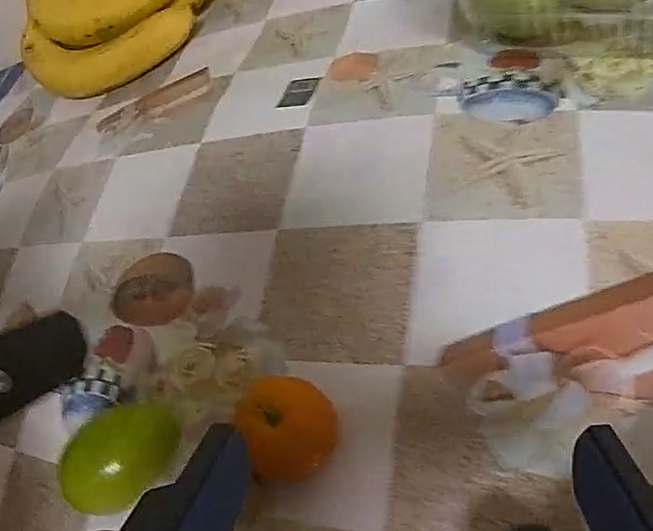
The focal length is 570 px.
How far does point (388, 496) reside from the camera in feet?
0.588

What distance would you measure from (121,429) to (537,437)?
150mm

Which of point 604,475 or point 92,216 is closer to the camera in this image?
point 604,475

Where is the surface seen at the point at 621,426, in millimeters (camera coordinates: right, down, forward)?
(95, 53, 161)

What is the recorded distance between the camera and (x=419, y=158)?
249mm

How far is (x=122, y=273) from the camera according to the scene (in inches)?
11.21

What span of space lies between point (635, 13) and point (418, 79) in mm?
115

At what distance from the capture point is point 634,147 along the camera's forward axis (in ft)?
0.697

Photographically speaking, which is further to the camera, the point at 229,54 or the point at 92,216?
the point at 229,54

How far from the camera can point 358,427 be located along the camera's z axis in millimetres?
196

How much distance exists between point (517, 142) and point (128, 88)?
0.296m

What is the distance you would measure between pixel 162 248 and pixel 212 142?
0.069 m

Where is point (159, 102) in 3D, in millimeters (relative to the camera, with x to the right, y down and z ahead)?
(-115, -109, 361)

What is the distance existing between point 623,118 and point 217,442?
0.217 meters

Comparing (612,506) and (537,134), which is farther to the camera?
(537,134)

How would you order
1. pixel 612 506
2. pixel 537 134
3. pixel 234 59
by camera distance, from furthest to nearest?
pixel 234 59 → pixel 537 134 → pixel 612 506

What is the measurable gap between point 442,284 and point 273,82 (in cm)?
17.6

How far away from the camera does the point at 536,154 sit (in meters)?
0.228

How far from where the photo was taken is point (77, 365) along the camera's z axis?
0.463 ft

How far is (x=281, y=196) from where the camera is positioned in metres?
0.268

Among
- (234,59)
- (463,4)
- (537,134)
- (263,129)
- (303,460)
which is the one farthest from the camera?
(234,59)

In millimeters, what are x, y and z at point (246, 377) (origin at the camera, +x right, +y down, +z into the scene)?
(-33, 45, 224)

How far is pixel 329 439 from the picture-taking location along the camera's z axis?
0.183 metres
